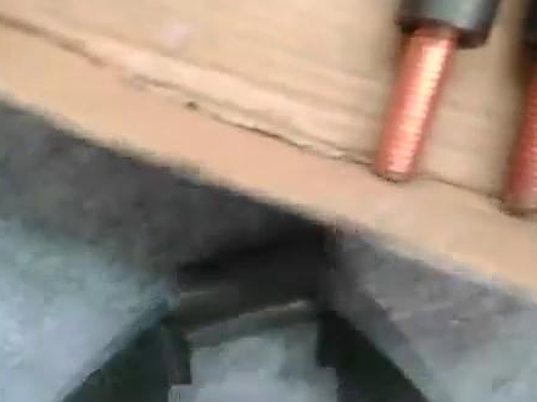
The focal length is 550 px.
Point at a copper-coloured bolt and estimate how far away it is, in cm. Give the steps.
Pixel: (431, 48)
Opposite edges: (389, 180), (437, 26)
Size in the image = sqrt((437 - 389)^2 + (180 - 26)^2) = 161 px
Physical size: about 3.1 cm
Distance from the camera = focal length * physical size / size in the image = 550 * 3.1 / 161 = 10.6 cm
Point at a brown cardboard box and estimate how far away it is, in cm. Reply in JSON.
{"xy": [222, 49], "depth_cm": 11.8}
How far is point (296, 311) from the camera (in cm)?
11.1
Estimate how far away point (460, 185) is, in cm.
12.0
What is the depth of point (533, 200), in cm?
11.1
